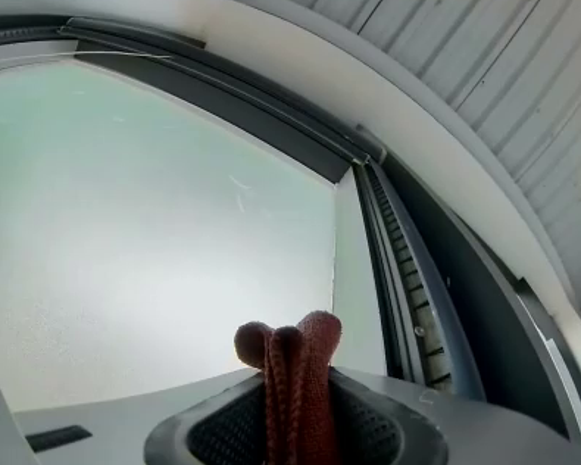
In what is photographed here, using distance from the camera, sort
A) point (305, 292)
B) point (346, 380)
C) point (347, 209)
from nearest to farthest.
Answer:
point (346, 380), point (305, 292), point (347, 209)

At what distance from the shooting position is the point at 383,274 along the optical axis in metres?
0.159

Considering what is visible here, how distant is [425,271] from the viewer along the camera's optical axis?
129 millimetres

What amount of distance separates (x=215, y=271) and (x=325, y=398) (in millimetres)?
123

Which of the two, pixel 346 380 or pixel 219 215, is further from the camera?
pixel 219 215

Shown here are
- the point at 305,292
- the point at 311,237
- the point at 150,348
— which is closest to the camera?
the point at 150,348

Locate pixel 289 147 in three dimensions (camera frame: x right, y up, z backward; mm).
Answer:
(-4, 167, -427)

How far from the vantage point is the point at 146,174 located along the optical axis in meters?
0.206

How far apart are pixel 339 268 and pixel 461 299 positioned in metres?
0.123

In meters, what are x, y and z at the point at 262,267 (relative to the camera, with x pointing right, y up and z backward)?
(-0.025, -0.030, -0.194)

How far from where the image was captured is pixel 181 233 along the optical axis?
17.7cm

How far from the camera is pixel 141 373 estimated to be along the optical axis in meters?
0.092

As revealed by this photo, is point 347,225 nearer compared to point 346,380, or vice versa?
point 346,380

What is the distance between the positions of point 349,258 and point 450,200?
125.5 cm

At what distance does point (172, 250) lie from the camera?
0.526ft

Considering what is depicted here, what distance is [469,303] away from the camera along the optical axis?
4.39 inches

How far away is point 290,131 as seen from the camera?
1.331 feet

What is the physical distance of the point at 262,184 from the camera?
1.001ft

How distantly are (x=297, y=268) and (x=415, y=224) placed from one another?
13.1 centimetres

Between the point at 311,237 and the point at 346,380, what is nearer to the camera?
the point at 346,380

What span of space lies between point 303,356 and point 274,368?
1.3cm

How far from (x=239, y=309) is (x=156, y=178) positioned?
16.1 centimetres

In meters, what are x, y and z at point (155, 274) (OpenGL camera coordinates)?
(-0.094, -0.027, -0.139)
